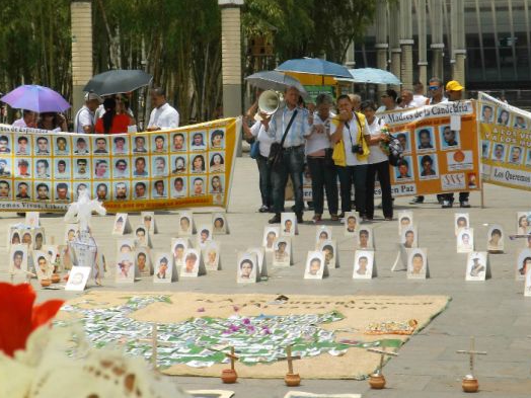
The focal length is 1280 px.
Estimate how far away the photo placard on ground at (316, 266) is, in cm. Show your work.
Edges: (315, 250), (315, 279)
Actual size ≈ 21.5 cm
Size in the image = 279 - 250 = 29 px
Distance from the camera = focal length * actual size / size in the image = 1280 * 21.5 / 29 = 949.0 cm
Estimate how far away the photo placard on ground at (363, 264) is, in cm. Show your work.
Edges: (363, 249), (363, 279)
Actual size ≈ 22.0 cm
Size in the image = 279 - 249 = 30 px
Distance from the camera = focal length * actual size / size in the image = 1280 * 22.0 / 30 = 938.7 cm
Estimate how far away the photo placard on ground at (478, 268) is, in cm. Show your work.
Edges: (477, 251), (477, 281)
Actual size ≈ 21.6 cm
Size in the image = 281 - 251 = 30 px
Distance from the camera = focal length * actual size / size in the image = 1280 * 21.6 / 30 = 921.6 cm
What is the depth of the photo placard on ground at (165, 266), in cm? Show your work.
Edges: (164, 252), (164, 283)
Actual size ≈ 22.1 cm
Size in the image = 283 - 252 = 31 px
Distance from the camera = focal length * actual size / size in the image = 1280 * 22.1 / 31 = 912.5 cm
